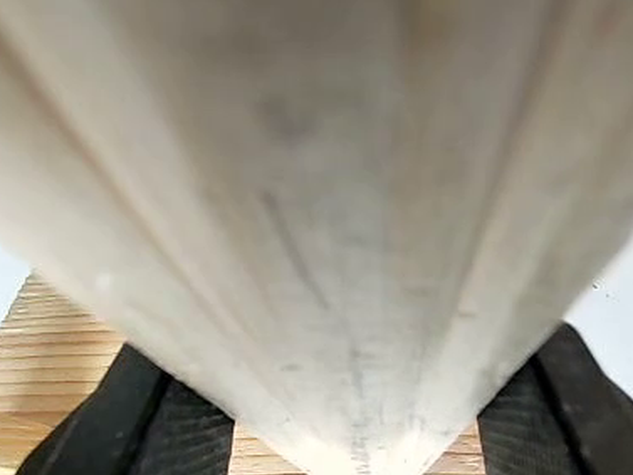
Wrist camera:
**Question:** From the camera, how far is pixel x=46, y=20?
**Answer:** around 3.4 cm

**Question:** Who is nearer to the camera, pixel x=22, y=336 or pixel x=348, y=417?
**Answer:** pixel x=348, y=417

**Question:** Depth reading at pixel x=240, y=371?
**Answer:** around 6.3 cm

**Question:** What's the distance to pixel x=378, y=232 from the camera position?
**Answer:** around 4.5 cm

